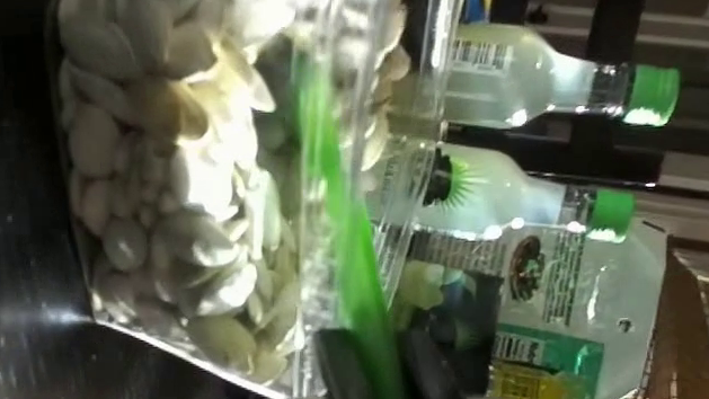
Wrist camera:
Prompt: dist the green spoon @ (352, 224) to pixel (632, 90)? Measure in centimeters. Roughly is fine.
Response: 26 cm

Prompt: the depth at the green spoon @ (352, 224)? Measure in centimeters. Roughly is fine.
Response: 18 cm

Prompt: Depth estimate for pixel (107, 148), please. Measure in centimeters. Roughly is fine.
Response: 16 cm

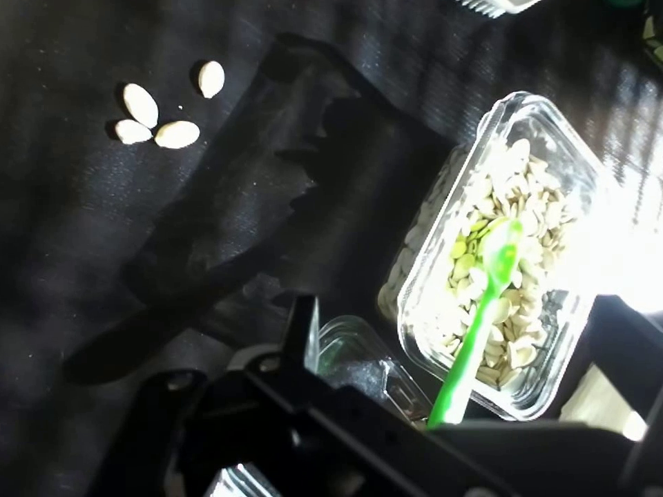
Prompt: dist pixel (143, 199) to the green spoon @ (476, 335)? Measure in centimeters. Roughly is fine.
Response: 20 cm

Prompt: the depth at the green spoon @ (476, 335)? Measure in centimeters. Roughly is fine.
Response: 30 cm

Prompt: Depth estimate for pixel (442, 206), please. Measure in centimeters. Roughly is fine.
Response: 31 cm

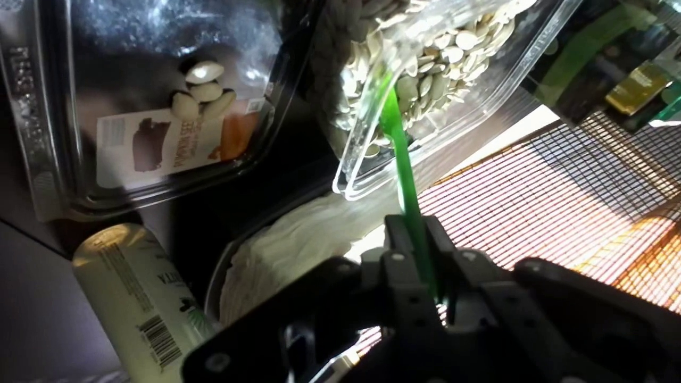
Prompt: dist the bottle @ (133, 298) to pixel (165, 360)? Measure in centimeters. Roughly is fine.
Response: 4 cm

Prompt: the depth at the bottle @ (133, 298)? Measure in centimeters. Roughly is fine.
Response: 21 cm

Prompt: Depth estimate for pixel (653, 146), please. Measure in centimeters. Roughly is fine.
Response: 175 cm

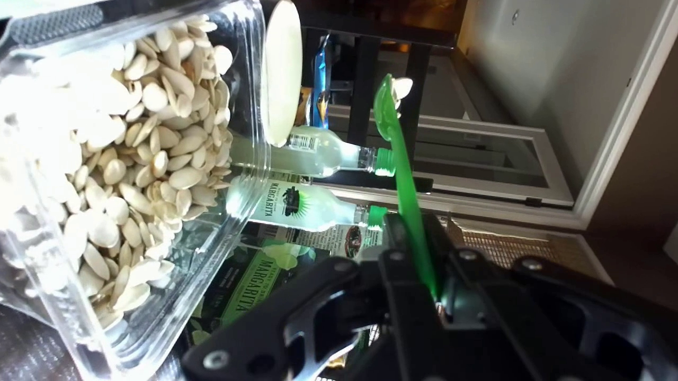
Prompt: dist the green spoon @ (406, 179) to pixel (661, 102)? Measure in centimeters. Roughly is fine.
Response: 234 cm

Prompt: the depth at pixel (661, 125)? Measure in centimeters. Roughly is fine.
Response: 194 cm

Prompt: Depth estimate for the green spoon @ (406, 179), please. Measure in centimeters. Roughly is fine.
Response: 17 cm

